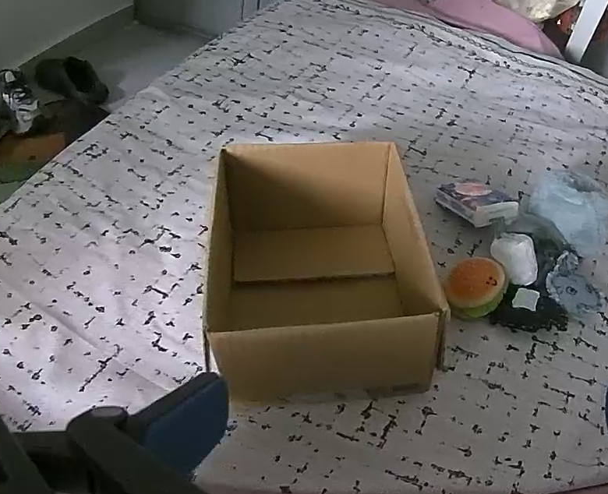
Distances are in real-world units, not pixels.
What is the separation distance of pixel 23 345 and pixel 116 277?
10.5cm

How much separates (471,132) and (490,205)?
0.21m

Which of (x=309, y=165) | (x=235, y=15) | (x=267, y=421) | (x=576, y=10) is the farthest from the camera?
(x=235, y=15)

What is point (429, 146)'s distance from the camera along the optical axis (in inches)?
25.47

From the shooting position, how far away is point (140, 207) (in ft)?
1.83

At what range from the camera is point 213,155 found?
24.46 inches

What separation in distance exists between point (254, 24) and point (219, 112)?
242 mm

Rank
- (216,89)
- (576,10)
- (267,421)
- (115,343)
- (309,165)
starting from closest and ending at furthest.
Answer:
(267,421), (115,343), (309,165), (216,89), (576,10)

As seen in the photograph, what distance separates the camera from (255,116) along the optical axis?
26.45 inches

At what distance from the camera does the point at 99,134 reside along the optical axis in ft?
2.03

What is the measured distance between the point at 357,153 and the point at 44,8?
1.42 metres

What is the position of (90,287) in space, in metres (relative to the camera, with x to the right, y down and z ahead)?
(-0.189, 0.035, 0.485)

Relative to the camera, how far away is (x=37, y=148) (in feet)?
4.29

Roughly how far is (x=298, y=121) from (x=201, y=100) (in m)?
0.12

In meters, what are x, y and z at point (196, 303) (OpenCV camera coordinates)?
(-0.092, 0.047, 0.484)

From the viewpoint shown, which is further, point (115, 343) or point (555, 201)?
point (555, 201)

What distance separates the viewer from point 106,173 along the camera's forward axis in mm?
578

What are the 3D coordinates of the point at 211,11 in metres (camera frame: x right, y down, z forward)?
(-0.313, -0.729, 1.707)

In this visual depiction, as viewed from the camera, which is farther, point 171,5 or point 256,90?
point 171,5

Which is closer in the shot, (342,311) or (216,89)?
(342,311)

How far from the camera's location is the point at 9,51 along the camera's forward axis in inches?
56.31

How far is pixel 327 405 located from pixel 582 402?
0.20 m

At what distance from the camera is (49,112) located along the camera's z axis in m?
1.38
